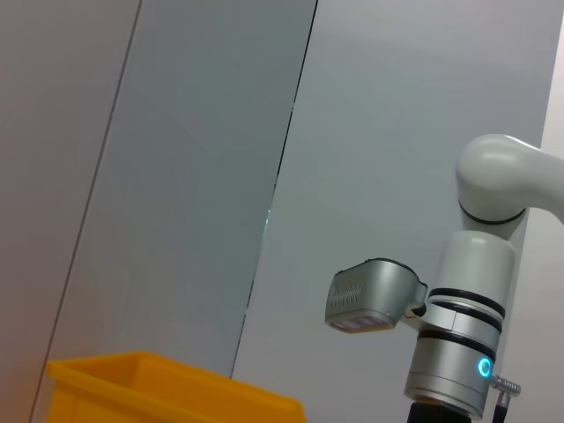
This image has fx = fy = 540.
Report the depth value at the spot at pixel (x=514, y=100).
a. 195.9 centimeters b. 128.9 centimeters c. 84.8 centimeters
c. 84.8 centimeters

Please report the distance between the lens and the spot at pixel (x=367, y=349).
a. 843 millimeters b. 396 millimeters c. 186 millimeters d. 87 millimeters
a. 843 millimeters

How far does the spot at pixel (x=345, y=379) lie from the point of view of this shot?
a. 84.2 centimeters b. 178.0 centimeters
a. 84.2 centimeters

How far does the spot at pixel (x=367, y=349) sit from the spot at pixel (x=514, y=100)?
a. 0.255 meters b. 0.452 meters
b. 0.452 meters

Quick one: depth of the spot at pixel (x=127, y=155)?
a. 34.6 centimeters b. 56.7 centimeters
b. 56.7 centimeters

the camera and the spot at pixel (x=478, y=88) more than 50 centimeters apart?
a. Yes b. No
a. Yes

